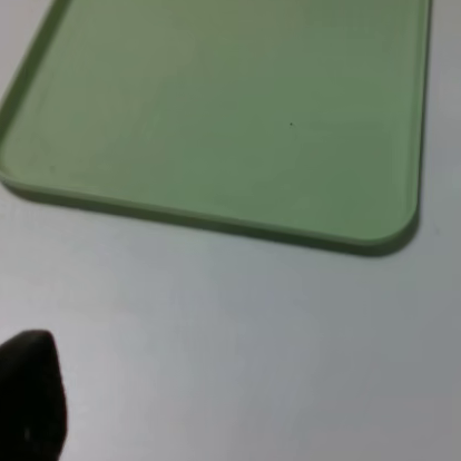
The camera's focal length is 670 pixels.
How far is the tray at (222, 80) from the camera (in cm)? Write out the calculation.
Physical size ≈ 27.2 cm
Edges: (18, 71), (425, 96)
Size in pixels = √((425 - 18)² + (96 - 71)²) = 408 px
Depth = focal length · physical size / size in pixels = 670 · 27.2 / 408 = 44.7 cm
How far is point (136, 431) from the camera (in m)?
0.337
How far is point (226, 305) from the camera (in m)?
0.377
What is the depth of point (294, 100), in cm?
46.0
